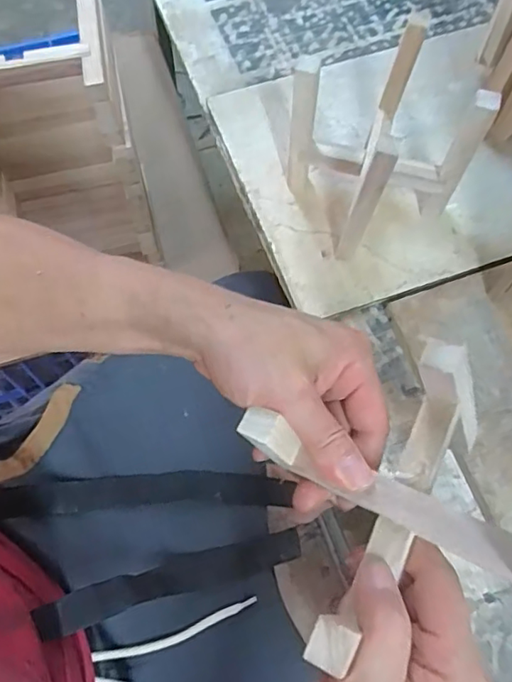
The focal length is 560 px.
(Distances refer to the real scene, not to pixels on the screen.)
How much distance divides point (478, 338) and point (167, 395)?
28.8cm

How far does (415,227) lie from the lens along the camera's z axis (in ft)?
1.83

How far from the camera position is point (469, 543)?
26.3 cm

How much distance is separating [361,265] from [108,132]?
0.909ft

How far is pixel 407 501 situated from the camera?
0.28 meters

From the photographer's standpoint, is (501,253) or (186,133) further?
(186,133)

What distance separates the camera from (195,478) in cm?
48.6

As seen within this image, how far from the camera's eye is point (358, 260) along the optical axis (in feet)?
1.79

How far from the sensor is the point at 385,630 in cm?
24.8

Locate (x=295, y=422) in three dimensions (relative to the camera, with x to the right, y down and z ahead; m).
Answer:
(0.021, 0.042, 0.293)

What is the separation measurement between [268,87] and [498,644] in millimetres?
578

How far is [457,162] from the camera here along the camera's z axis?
1.624ft

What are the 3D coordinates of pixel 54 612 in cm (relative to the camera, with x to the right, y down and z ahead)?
(-13.4, 18.0, 37.3)

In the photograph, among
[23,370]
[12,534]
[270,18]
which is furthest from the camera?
[23,370]

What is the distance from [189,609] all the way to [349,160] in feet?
1.37

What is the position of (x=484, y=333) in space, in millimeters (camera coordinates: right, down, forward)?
(208, -7, 516)

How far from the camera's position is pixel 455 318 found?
52.3 cm

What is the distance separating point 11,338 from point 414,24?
405mm

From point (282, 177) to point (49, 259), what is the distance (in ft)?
1.08

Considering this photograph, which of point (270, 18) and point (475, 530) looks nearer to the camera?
point (475, 530)

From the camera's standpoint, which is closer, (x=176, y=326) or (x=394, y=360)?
(x=176, y=326)

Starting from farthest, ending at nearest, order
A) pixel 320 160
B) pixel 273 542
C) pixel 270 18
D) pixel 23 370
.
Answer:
pixel 23 370, pixel 270 18, pixel 320 160, pixel 273 542

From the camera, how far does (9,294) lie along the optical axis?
1.042 ft
